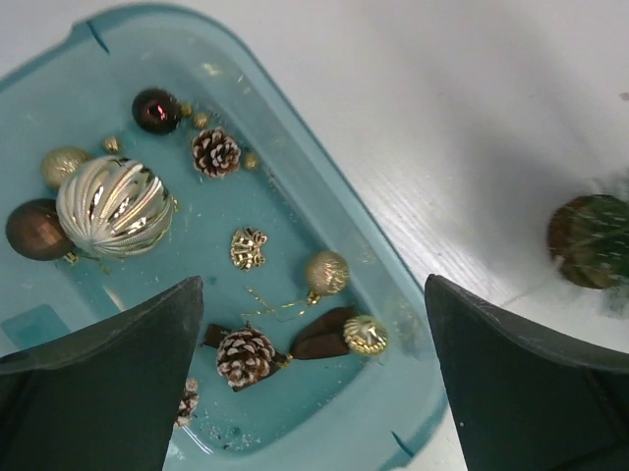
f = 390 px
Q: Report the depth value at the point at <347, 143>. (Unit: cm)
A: 34.7 cm from the camera.
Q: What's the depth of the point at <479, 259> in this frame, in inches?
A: Roughly 14.3 in from the viewpoint.
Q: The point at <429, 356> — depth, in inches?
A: About 12.0 in from the camera.
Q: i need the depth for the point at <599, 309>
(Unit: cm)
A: Looks like 38.0 cm.
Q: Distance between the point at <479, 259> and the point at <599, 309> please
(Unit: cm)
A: approx 13.9 cm
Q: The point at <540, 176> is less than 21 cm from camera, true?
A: No.
